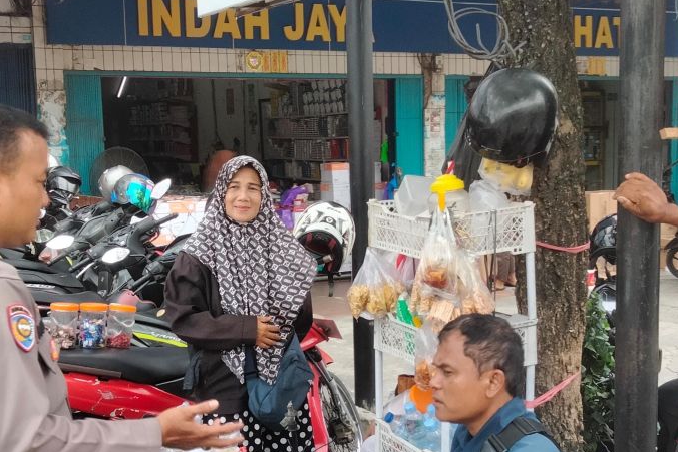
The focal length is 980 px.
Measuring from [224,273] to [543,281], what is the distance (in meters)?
1.24

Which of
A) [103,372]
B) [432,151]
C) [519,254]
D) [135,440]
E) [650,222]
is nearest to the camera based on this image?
[135,440]

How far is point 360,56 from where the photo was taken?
5.55 meters

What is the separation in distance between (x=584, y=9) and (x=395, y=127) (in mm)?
3066

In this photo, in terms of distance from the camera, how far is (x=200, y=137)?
1399cm

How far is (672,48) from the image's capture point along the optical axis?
13.4 metres

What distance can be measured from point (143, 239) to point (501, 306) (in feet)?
11.3

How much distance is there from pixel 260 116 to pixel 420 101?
260cm

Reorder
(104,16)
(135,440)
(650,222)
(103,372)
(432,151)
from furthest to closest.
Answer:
(432,151)
(104,16)
(103,372)
(650,222)
(135,440)

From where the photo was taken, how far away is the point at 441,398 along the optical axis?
8.11 feet

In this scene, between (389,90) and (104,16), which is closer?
(104,16)

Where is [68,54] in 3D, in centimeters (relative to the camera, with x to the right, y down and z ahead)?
(-276, -175, 1049)

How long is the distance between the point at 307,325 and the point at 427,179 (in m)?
1.00

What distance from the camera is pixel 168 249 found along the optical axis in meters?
6.24

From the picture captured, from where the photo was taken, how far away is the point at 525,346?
10.0 ft

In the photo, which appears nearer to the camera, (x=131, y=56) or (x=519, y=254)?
(x=519, y=254)

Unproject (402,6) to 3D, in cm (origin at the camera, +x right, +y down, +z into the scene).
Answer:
(77, -262, 1192)

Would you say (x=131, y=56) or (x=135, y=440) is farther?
(x=131, y=56)

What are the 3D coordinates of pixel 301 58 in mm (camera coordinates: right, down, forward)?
(-422, -1929, 11575)

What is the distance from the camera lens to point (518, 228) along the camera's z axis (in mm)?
3035

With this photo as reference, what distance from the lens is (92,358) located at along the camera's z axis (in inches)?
174

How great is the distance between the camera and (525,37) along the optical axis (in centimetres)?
319

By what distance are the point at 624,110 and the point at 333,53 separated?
9172mm
